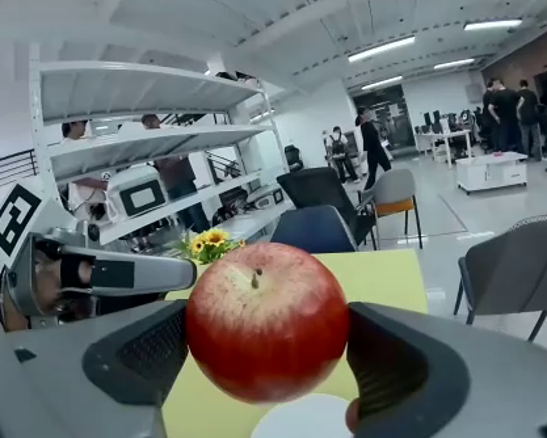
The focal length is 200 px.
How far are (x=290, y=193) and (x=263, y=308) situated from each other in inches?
54.52

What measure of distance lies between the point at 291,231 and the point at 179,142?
1.116 metres

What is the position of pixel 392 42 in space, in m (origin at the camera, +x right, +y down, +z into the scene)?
(2.029, -2.892, 2.305)

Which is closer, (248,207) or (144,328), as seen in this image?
(144,328)

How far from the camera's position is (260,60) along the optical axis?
290.2 centimetres

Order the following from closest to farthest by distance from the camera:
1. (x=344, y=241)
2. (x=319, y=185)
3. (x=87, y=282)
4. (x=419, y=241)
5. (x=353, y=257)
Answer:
(x=87, y=282) < (x=353, y=257) < (x=344, y=241) < (x=319, y=185) < (x=419, y=241)

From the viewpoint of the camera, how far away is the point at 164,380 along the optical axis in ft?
0.215

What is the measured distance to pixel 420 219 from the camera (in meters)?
2.109

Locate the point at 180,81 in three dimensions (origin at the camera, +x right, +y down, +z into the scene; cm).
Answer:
(-67.5, -99.5, 116.9)

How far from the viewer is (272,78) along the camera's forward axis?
3305mm

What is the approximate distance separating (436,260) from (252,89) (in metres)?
2.338

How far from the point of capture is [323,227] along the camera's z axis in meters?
0.893

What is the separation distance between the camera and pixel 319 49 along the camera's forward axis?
2.967m

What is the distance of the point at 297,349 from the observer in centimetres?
6.7

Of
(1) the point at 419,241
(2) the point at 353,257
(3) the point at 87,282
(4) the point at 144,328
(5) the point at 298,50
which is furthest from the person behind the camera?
(5) the point at 298,50

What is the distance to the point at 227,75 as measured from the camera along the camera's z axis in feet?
6.349

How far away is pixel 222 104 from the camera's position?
1982 millimetres

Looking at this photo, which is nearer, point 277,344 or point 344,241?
point 277,344

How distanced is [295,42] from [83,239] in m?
3.892

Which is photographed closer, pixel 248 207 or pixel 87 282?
pixel 87 282

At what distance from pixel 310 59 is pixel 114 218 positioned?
4.425 metres

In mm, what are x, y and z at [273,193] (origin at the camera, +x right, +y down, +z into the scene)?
(1, -271, 2082)

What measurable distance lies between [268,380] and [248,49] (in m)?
3.431
